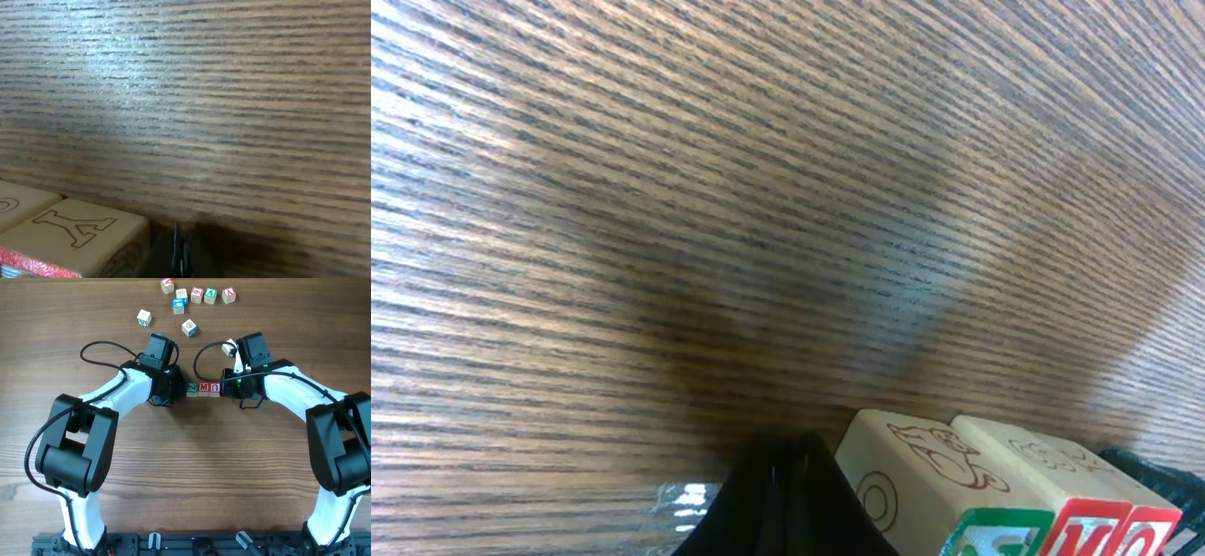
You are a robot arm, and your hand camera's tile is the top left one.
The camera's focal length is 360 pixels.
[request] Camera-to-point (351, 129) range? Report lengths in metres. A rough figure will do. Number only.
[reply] 0.08
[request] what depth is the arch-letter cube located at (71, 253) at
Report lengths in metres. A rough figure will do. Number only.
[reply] 0.09
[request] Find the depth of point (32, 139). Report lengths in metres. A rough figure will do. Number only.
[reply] 0.12
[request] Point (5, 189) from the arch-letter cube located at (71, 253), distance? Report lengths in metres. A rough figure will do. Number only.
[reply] 0.04
